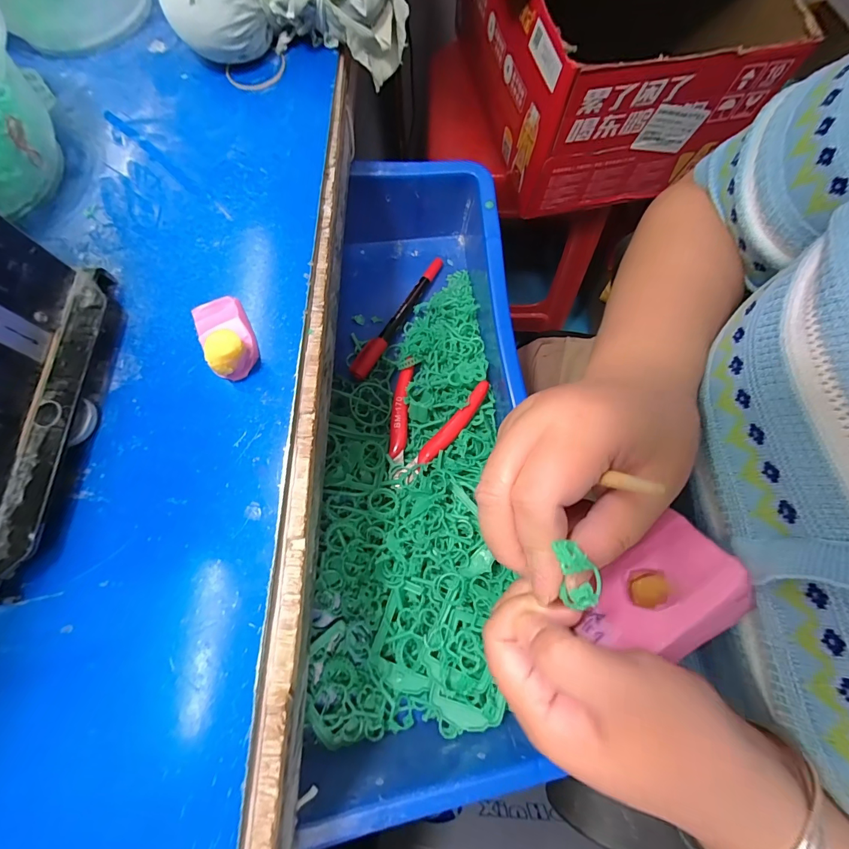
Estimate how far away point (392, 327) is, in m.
0.348
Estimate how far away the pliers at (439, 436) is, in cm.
32.4
